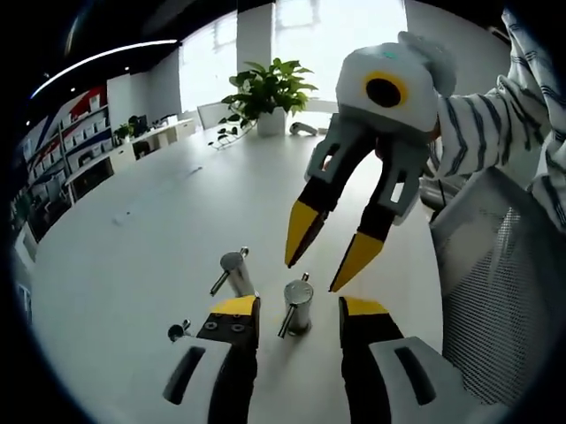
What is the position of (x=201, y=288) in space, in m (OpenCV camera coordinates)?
(-0.108, 0.082, 0.183)

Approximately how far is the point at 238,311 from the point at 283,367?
0.090 m

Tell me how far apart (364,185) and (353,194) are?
53 mm

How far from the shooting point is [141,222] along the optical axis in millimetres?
277

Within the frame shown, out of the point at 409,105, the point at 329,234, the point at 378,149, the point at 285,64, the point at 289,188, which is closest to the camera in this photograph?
the point at 409,105

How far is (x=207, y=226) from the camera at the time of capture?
0.890ft

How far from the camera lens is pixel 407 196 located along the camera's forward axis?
11.5 cm

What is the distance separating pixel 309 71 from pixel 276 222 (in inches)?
26.95

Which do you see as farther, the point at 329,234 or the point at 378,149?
the point at 329,234

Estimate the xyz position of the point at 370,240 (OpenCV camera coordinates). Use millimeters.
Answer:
(51, 16, 118)

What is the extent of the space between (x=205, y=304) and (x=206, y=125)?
1554mm

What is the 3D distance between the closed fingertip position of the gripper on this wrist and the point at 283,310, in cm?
6.6

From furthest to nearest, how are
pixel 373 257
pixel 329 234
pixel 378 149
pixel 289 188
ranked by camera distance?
pixel 289 188
pixel 329 234
pixel 378 149
pixel 373 257

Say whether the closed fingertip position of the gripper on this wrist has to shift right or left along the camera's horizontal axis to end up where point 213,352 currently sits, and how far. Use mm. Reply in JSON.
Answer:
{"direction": "left", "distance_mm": 33}

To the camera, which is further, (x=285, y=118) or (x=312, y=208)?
(x=285, y=118)

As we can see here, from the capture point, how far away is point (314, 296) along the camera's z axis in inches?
7.18

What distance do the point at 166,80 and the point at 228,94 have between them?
2041mm

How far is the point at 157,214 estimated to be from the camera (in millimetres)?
298

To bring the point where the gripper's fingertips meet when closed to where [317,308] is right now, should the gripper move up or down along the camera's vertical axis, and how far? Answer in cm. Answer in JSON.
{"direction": "down", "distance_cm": 3.4}

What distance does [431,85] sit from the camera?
0.228 feet

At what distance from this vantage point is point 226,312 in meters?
0.082

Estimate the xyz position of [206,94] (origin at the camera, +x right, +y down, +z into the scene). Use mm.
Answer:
(-1641, -2240, 2627)

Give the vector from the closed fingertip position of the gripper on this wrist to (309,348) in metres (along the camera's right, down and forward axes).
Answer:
(0.008, 0.059, 0.021)

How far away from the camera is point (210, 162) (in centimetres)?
51.0

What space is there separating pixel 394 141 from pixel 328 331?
6.87 inches

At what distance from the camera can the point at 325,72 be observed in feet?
6.026

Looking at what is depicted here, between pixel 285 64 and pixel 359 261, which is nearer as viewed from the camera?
pixel 359 261
